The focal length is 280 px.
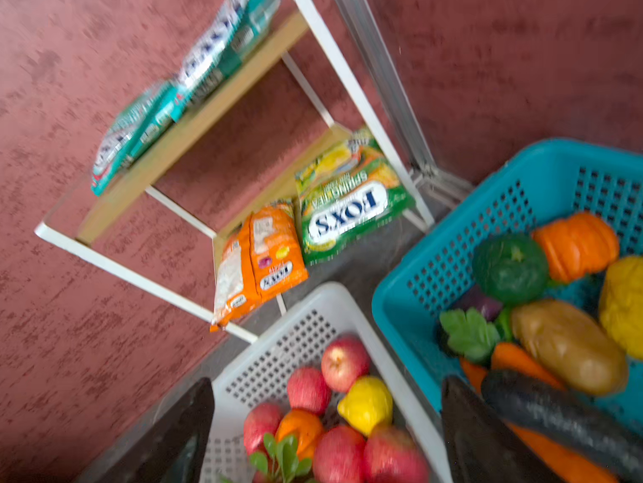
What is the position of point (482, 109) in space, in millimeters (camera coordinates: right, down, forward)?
(211, -162, 364)

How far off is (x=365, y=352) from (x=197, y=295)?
36.4 cm

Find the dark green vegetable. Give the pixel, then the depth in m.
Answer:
[510, 267], 0.271 m

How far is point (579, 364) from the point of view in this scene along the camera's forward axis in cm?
23.1

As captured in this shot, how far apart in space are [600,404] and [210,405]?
1.073 feet

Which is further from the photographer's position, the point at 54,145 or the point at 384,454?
the point at 54,145

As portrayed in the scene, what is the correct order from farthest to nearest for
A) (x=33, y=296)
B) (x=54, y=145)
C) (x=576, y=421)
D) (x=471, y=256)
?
(x=33, y=296)
(x=54, y=145)
(x=471, y=256)
(x=576, y=421)

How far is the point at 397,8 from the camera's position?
36.7 centimetres

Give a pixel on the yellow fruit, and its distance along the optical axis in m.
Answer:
(365, 403), 0.310 m

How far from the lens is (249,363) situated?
379 mm

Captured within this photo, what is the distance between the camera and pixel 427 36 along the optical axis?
0.355 m

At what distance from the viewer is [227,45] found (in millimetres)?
237

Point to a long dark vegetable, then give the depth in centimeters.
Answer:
[580, 420], 20.8 centimeters

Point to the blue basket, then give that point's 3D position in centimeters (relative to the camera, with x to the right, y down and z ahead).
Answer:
(440,258), at (13.6, 1.7, 32.3)

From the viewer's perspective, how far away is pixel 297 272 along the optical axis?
293mm

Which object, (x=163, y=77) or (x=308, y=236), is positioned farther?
(x=163, y=77)

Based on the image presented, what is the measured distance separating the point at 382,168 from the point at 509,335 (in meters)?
0.210

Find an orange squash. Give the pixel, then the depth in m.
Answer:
(576, 245), 0.267 m

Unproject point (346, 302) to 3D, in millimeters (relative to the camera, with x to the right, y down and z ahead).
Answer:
(30, 66, 338)

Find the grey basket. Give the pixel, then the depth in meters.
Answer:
(269, 337), 0.379 meters

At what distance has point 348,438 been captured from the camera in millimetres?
305

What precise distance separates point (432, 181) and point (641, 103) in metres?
0.315

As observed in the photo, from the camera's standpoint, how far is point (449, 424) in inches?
3.35
